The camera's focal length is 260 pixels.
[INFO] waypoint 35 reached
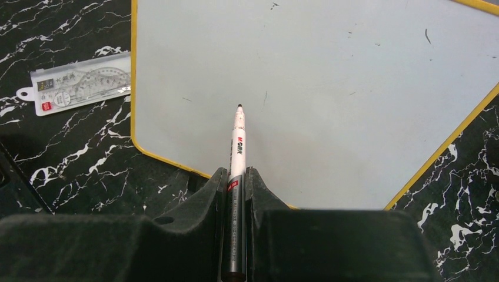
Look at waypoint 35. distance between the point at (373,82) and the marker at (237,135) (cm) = 16
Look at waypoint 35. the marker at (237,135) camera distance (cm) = 17
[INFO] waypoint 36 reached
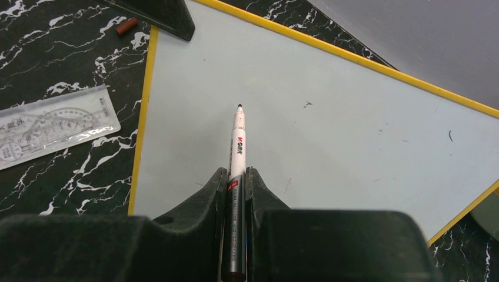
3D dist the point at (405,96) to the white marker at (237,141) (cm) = 15
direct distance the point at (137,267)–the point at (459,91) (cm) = 71
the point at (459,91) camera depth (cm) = 55
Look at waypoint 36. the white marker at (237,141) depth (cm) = 16
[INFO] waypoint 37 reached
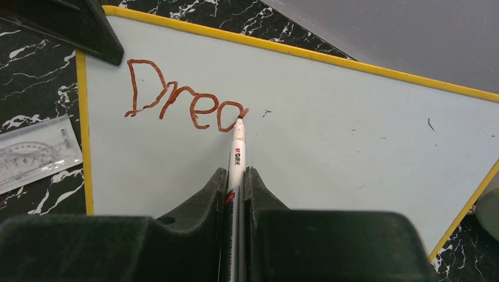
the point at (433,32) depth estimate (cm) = 46
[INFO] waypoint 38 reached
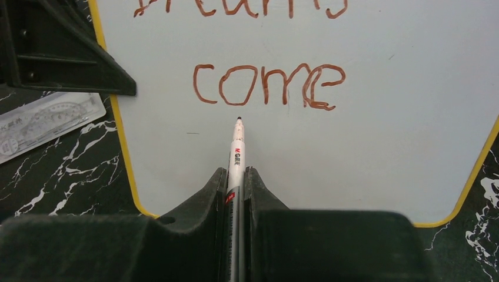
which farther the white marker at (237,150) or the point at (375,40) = point at (375,40)
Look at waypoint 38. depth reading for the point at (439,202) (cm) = 26
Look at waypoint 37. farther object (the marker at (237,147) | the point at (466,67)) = point at (466,67)
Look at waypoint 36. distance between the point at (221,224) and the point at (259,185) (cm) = 2
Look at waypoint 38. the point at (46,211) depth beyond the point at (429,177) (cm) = 7
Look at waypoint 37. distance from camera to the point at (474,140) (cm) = 21
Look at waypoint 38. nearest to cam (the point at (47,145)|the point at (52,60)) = point at (52,60)
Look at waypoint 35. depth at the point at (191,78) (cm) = 28
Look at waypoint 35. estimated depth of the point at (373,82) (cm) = 24
